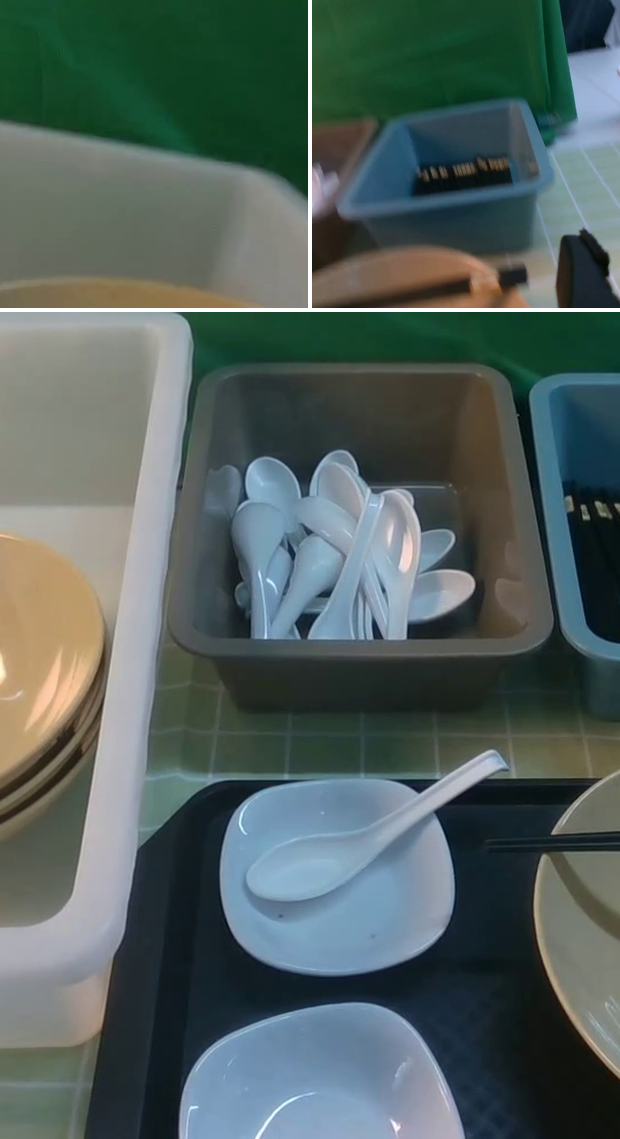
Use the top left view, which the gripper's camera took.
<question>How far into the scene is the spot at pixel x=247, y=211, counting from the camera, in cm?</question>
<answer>approx. 61.7 cm</answer>
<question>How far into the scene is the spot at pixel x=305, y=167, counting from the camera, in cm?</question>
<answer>approx. 68.6 cm</answer>
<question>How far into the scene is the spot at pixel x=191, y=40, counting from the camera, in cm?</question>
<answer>approx. 65.0 cm</answer>
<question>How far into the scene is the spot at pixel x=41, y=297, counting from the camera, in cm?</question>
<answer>approx. 42.3 cm</answer>
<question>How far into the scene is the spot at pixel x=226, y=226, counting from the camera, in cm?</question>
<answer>approx. 62.9 cm</answer>
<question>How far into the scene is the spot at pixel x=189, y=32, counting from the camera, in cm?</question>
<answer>approx. 64.8 cm</answer>
